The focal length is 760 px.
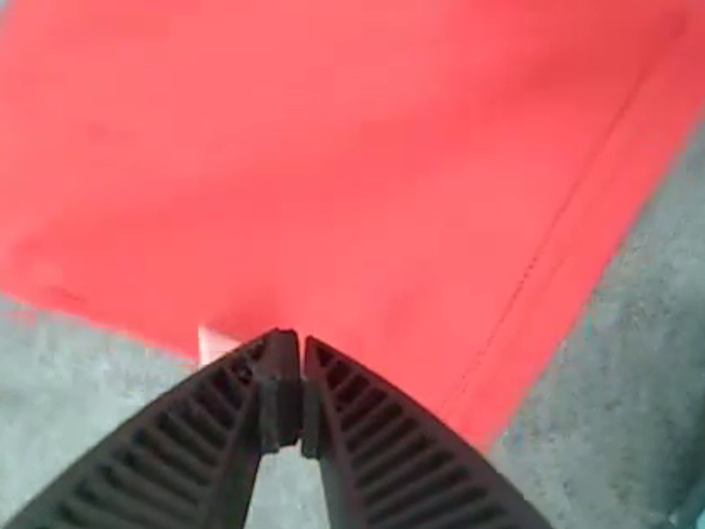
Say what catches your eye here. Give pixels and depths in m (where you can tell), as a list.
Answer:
- red cloth (470, 161): 0.223 m
- small pale tag (217, 343)
- red shirt (300, 92): 0.216 m

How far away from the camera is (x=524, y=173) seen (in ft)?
0.737

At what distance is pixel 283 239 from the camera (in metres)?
0.231

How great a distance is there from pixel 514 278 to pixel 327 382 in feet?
0.411

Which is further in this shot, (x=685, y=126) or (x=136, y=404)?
(x=136, y=404)

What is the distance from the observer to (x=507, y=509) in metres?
0.092

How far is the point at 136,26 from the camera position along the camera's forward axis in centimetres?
21.0

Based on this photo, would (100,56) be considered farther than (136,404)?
No

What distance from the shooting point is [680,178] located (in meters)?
0.225

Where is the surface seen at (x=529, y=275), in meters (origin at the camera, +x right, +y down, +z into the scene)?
(0.055, 0.003, 0.235)

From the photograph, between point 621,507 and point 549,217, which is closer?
point 549,217

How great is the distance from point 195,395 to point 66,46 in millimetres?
139

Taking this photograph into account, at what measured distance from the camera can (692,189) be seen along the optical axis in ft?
0.741

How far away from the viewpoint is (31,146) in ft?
0.727

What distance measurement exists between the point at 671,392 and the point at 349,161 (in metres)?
0.128

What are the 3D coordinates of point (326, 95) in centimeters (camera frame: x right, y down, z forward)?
(-0.8, -4.8, 21.7)

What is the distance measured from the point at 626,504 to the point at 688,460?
2.6cm

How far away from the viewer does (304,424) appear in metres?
0.125
